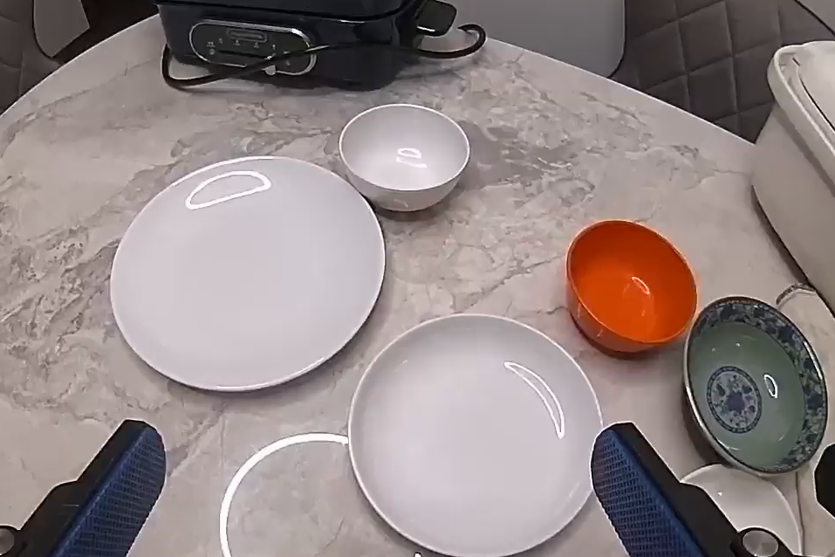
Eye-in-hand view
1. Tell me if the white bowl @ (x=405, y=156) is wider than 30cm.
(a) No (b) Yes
(a)
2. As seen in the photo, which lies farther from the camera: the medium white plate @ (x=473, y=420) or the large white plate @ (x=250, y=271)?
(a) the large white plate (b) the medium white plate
(a)
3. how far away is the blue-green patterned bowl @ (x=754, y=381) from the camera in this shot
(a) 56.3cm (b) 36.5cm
(b)
